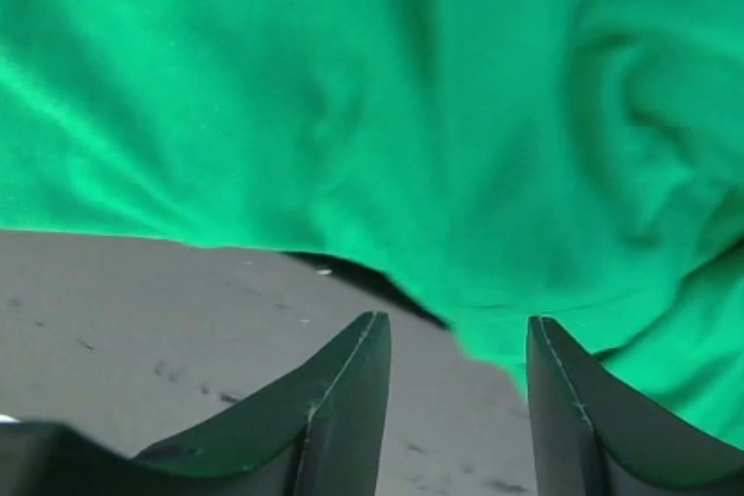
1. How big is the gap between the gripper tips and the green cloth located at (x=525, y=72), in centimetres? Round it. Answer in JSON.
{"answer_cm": 7}
